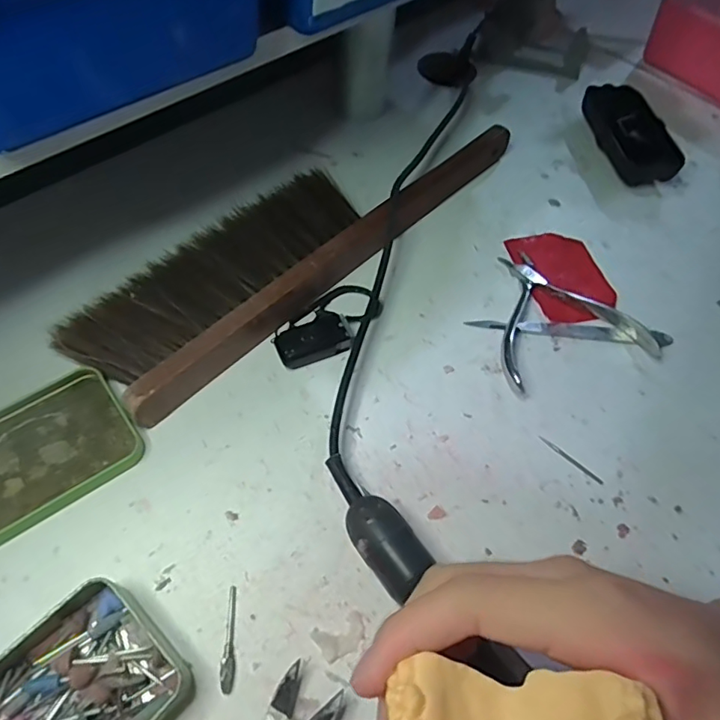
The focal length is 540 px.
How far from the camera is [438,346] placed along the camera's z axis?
1.146ft

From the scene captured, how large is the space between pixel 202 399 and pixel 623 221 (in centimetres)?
35.0

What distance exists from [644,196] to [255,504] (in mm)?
393

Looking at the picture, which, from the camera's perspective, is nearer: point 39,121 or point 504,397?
point 39,121

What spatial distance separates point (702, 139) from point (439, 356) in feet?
1.19

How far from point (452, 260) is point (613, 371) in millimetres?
136

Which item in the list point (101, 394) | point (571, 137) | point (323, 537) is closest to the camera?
point (323, 537)

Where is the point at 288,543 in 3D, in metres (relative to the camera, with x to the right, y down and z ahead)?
(-0.037, 0.095, 0.277)

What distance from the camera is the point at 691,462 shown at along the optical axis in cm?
32.1

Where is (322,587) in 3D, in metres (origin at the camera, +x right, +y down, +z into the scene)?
(-0.019, 0.113, 0.267)

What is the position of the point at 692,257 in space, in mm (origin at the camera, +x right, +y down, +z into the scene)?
(257, -80, 414)

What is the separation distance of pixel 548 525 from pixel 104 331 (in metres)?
0.28

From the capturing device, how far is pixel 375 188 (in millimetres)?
432

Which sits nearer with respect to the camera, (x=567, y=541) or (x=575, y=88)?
(x=567, y=541)

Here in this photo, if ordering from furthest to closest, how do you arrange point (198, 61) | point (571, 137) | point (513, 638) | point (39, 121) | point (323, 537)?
point (571, 137)
point (323, 537)
point (198, 61)
point (39, 121)
point (513, 638)

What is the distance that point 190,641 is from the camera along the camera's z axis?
250 millimetres

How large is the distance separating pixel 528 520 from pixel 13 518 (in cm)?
27.0

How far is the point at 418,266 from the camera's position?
15.35 inches

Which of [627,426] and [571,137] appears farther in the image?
[571,137]

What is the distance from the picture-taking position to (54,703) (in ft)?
0.76

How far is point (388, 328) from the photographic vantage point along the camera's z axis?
35.5 cm

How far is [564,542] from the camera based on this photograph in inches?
11.29

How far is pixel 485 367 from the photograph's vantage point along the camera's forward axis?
0.34 m
